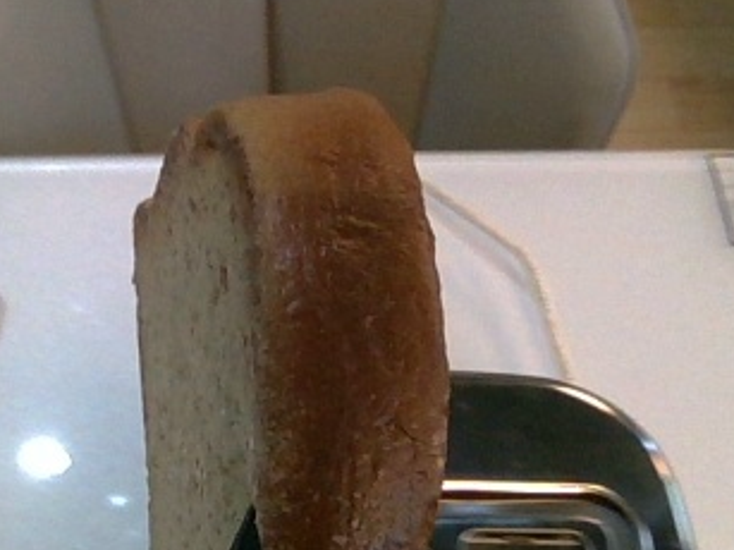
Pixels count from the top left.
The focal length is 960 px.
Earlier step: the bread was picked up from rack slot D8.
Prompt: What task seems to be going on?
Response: The gripper seems to be handling a slice of bread near what looks like a toaster.

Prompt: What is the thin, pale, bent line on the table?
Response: It looks like a light-coloured power cord.

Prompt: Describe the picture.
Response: A thick piece of brown-crusted bread is held up close to the camera above a white table, with a dark, shiny appliance below and a pale seat behind.

Prompt: The bread at [283, 367] is how far from the camera? Roughly is fine.
Response: It's roughly 80 millimeters from the lens.

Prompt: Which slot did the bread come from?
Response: Slot D8.

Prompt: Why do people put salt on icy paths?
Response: Salt lowers the freezing point of water, which helps the ice melt.

Prompt: camera to pixel [622, 422] distance pls
Roughly is fine.
Response: Roughly 310 millimeters from the viewpoint.

Prompt: Tell me how far into the scene pixel [39, 120] sits, measured from the camera. Roughly is fine.
Response: Around 679 millimeters.

